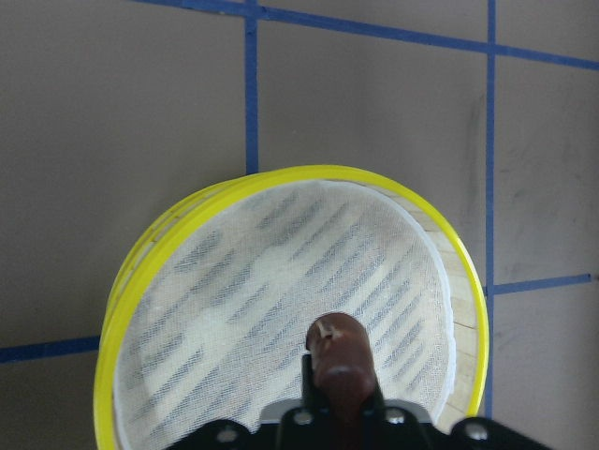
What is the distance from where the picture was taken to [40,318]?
0.28m

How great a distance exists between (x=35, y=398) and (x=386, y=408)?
0.27m

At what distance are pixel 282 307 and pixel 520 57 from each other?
364 millimetres

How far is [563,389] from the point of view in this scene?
1.574 feet

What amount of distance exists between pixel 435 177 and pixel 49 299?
12.79 inches

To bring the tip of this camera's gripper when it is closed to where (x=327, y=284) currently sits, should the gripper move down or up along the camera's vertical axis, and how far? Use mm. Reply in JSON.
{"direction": "up", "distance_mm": 22}

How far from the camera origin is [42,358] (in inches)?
11.19

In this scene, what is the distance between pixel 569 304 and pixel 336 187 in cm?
37.0

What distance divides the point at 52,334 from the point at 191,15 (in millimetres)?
240

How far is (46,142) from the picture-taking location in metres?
0.28

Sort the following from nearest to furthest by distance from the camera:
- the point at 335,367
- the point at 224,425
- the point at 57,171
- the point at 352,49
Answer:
the point at 224,425 → the point at 335,367 → the point at 57,171 → the point at 352,49

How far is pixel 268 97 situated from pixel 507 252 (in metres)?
0.28

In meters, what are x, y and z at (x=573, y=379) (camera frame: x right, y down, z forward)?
(0.304, 0.174, 0.485)

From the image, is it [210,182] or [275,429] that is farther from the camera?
[210,182]

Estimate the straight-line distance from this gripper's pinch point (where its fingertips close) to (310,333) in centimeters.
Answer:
2.0

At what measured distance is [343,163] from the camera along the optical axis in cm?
36.3

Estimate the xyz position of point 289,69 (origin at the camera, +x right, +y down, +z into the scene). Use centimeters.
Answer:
(-1.1, -12.1, 34.1)

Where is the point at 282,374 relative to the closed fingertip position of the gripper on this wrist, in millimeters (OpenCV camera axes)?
(-25, 30, 96)

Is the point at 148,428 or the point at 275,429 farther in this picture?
the point at 148,428

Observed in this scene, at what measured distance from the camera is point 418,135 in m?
0.39

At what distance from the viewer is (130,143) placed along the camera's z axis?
29.9cm

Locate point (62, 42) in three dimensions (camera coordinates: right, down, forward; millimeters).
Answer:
(-157, -118, 281)

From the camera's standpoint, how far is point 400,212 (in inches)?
10.77

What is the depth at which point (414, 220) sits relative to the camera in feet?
0.90

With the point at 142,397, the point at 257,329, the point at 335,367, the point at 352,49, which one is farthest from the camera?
the point at 352,49

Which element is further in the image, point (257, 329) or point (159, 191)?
point (159, 191)

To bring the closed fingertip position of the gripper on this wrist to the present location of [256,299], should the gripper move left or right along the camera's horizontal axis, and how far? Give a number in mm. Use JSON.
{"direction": "left", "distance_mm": 39}
